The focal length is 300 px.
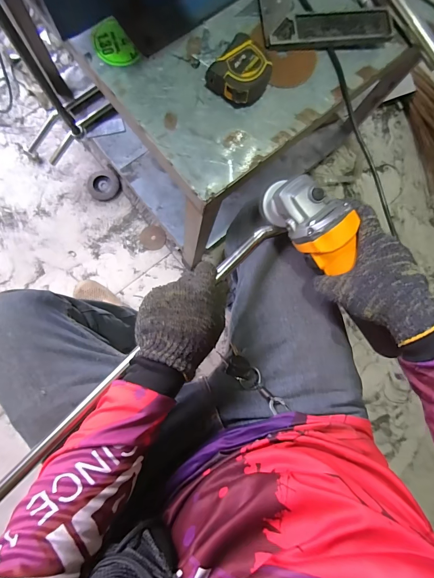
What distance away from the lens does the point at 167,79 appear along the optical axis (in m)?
0.414

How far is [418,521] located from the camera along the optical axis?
29.8 centimetres

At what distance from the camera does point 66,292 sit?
35.14 inches

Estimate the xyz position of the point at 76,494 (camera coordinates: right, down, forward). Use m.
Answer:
(-0.125, 0.183, 0.268)

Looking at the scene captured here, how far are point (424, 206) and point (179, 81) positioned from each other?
0.988 meters

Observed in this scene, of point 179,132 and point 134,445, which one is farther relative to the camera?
point 179,132

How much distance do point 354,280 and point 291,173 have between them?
0.601m

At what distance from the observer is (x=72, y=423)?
36.3cm

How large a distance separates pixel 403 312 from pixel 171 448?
32.3cm

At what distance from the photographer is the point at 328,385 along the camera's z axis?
39.4 centimetres

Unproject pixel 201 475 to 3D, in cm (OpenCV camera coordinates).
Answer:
(-1.7, 19.9, 32.3)

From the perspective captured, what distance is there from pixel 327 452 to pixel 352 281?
0.622 feet

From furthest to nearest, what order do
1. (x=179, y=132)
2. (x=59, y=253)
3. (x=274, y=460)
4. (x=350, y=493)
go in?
(x=59, y=253) > (x=179, y=132) > (x=274, y=460) > (x=350, y=493)

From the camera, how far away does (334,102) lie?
44.0 cm

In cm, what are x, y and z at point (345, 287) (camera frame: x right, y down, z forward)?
(14.4, -0.1, 33.7)

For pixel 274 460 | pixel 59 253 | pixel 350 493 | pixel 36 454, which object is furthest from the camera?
pixel 59 253

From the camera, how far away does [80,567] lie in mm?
258

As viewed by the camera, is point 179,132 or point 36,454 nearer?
point 36,454

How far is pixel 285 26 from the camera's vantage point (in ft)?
1.398

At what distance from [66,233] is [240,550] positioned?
88.8 centimetres

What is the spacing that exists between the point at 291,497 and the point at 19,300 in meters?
0.408

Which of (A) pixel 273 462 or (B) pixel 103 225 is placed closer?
(A) pixel 273 462

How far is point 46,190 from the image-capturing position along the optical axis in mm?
893
